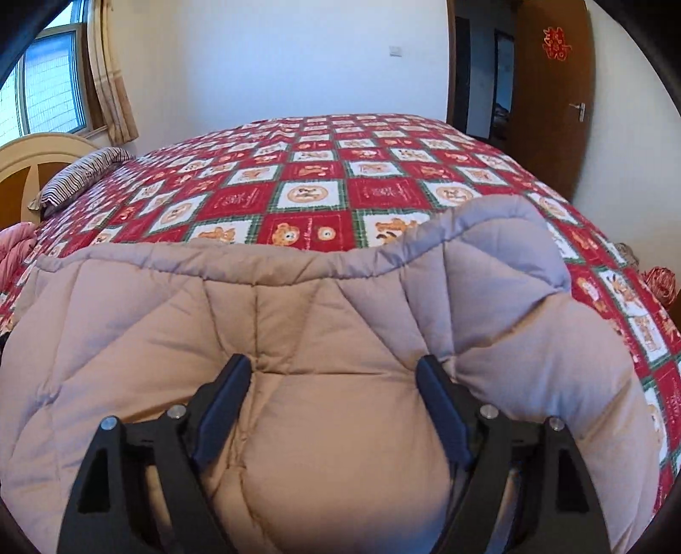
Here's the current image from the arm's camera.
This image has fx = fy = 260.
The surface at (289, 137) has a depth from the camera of 23.5 in.
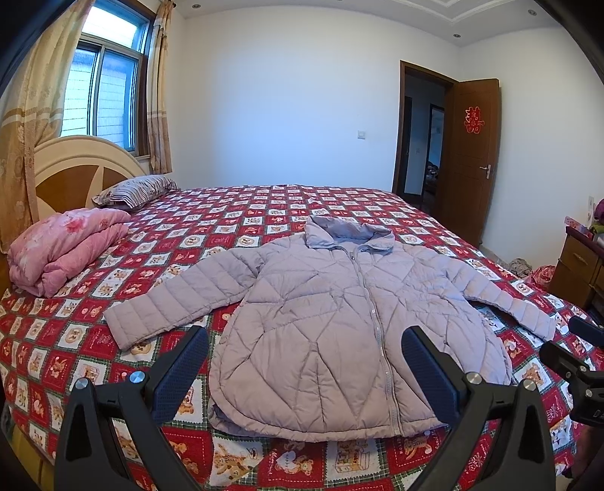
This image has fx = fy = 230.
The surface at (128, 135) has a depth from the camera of 50.7 in.
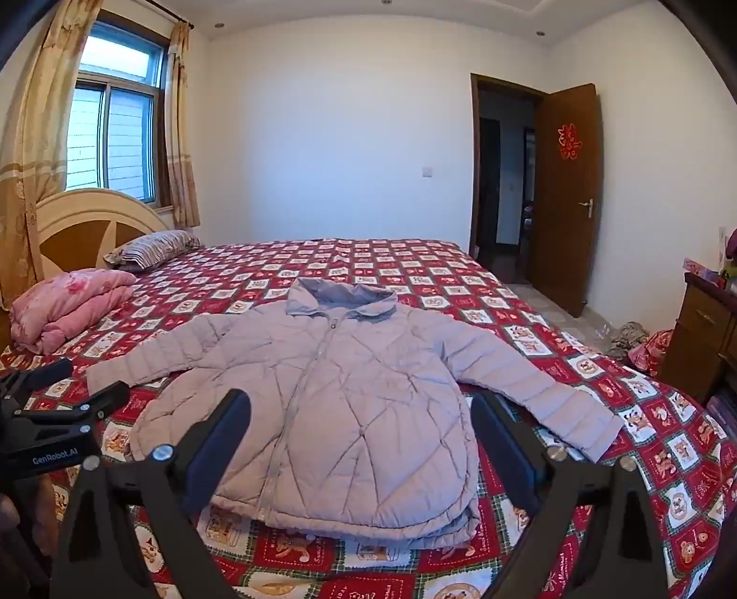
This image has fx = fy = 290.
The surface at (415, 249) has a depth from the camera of 54.4 in.
